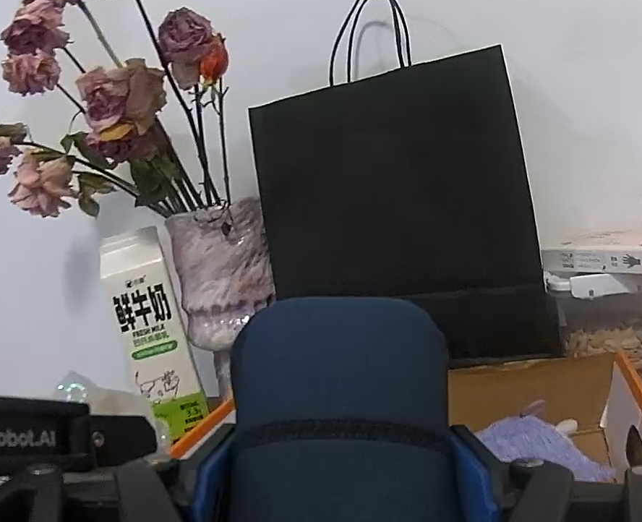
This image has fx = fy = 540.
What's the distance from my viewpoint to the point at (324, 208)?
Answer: About 50.2 cm from the camera.
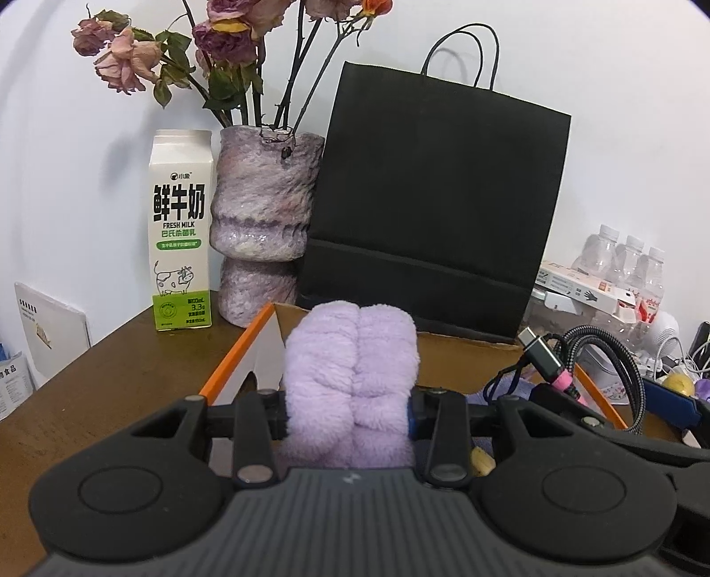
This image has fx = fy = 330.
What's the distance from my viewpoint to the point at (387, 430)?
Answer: About 10.1 cm from the camera.
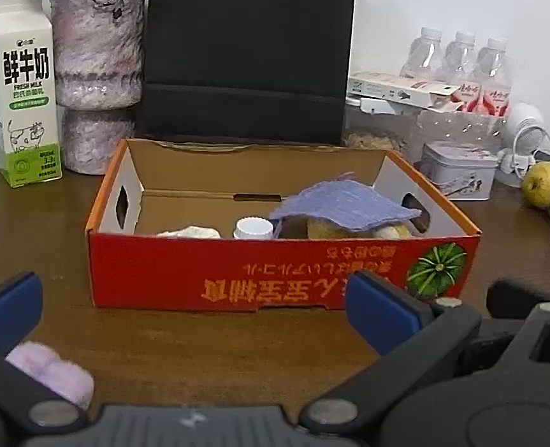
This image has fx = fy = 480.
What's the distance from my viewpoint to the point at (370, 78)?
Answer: About 61.9 cm from the camera.
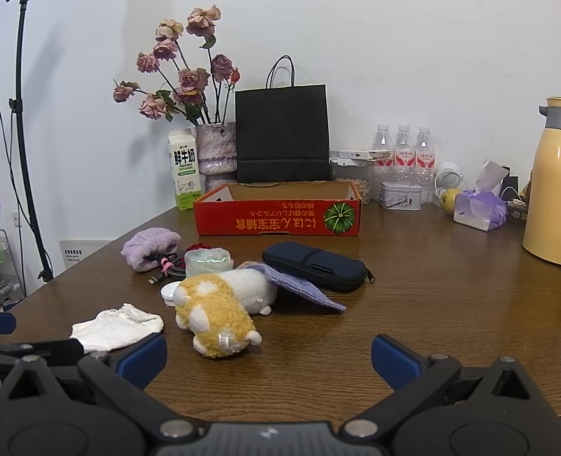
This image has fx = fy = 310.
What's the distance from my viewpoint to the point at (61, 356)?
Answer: About 14.4 cm from the camera.
